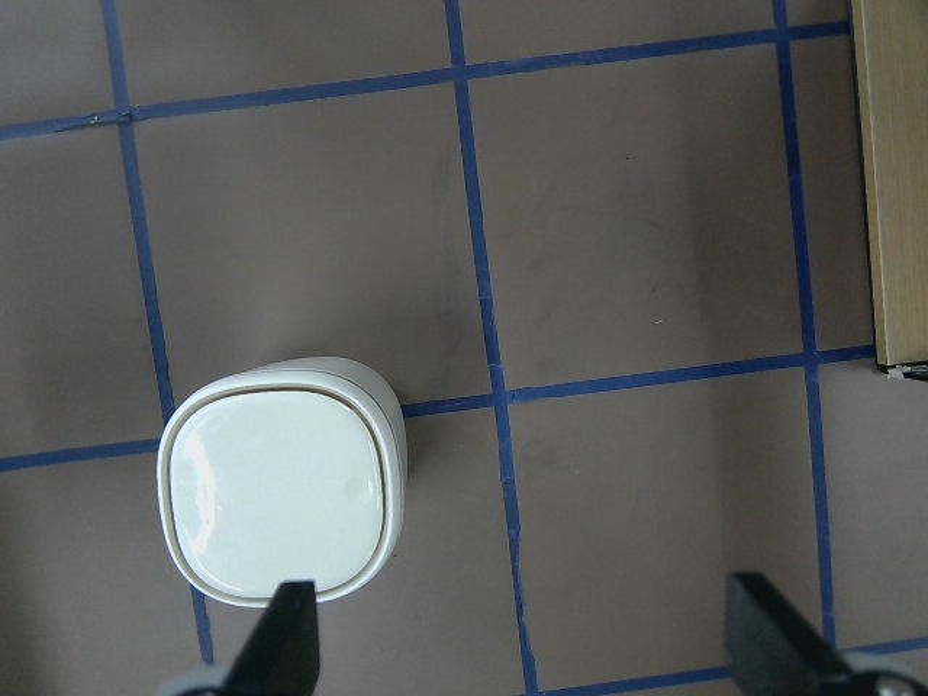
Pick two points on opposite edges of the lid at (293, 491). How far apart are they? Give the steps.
Physical span ~ 11.6 cm
Endpoints: (169, 502), (382, 484)
Span in the image = sqrt((382 - 169)**2 + (502 - 484)**2) = 214 px
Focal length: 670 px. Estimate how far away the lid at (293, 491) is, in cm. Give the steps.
Distance = focal length * physical span / span in the image = 670 * 11.6 / 214 = 36.3 cm
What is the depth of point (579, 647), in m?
0.520
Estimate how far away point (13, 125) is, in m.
0.472
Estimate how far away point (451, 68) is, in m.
0.478
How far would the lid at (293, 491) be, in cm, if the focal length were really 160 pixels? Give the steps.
Distance = focal length * physical span / span in the image = 160 * 11.6 / 214 = 8.7 cm
